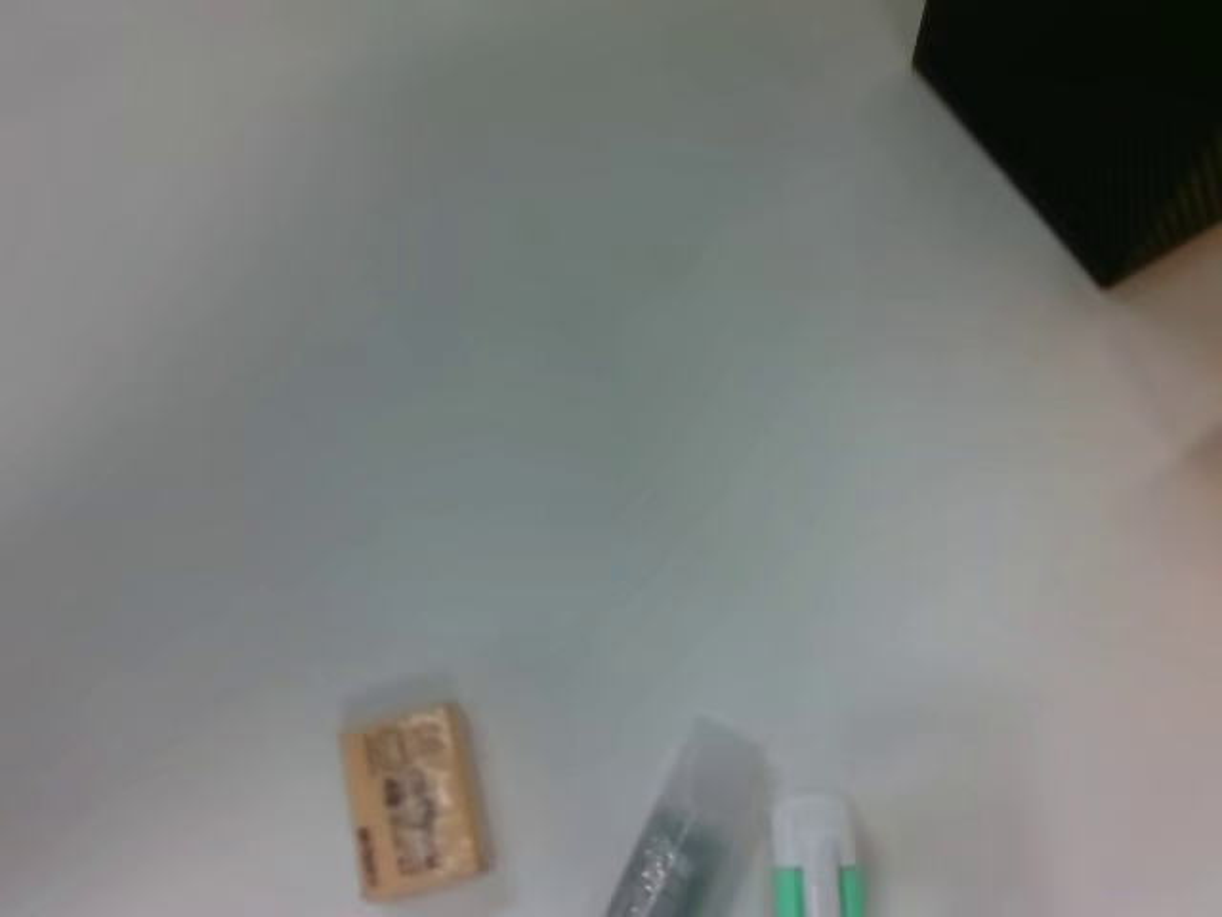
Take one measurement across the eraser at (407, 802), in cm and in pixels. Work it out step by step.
Actual size ~ 2.4 cm
Edges: (352, 812), (482, 790)
Apparent size = sqrt((482 - 352)**2 + (812 - 790)**2) = 132 px
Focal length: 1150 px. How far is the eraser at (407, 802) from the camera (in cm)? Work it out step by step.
Depth = focal length * actual size / apparent size = 1150 * 2.4 / 132 = 20.9 cm
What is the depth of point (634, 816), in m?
0.22
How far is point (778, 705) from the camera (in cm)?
22.3
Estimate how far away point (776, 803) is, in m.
0.22
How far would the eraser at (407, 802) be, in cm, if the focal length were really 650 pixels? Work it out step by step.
Depth = focal length * actual size / apparent size = 650 * 2.4 / 132 = 11.8 cm
